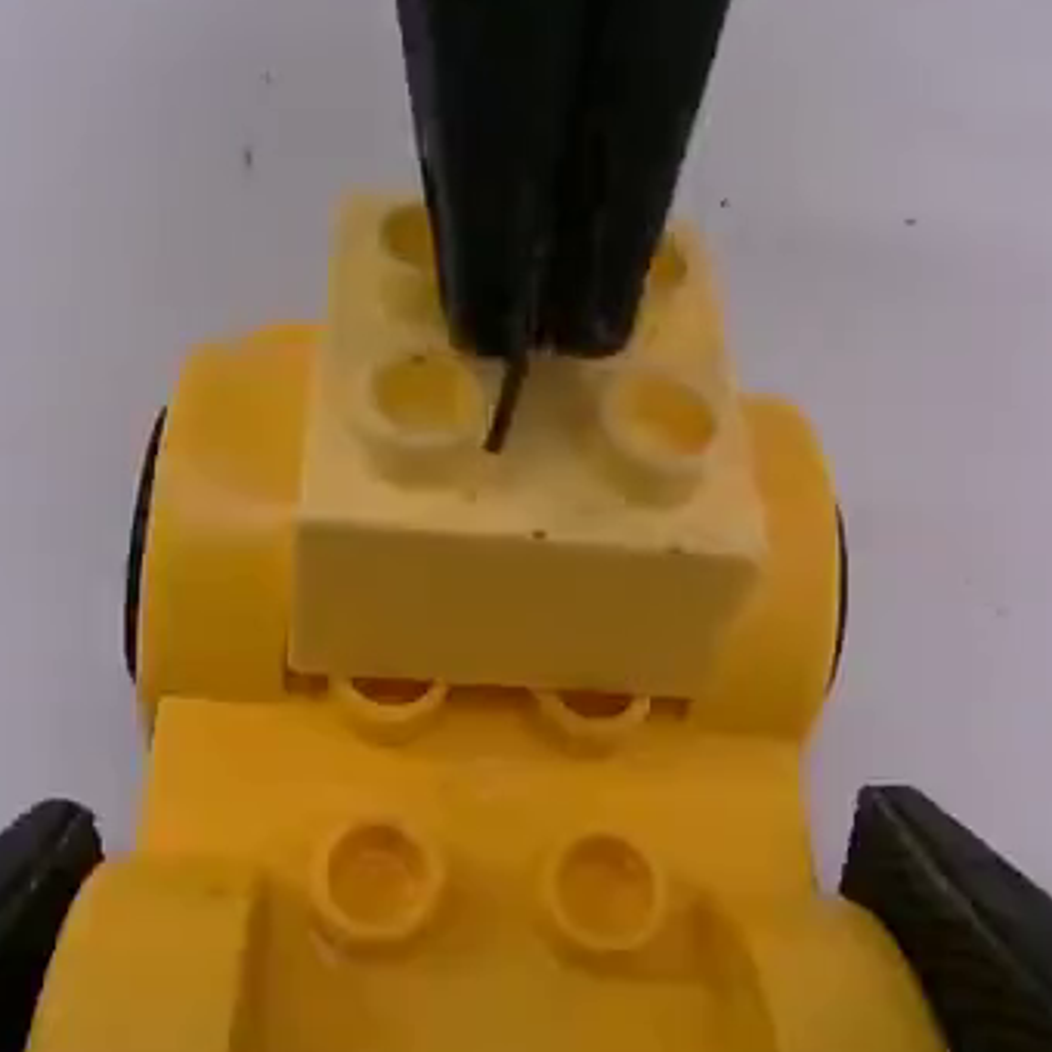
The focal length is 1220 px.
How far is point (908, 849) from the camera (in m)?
0.082
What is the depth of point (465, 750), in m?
0.093
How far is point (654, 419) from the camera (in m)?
0.089
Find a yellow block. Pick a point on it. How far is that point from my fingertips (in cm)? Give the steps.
Where the fingertips would meet: at (489, 864), depth ≈ 9.5 cm
Yellow block: at (583, 558), depth ≈ 8.3 cm
Forward = object depth - fingertip depth = 8.3 - 9.5 = -1.2 cm
Right of the fingertips ≈ 0.6 cm
Down from the fingertips ≈ -2.5 cm
Distance = √(forward² + right² + down²) = √((-1.2)² + 0.6² + (-2.5)²) = 2.8 cm
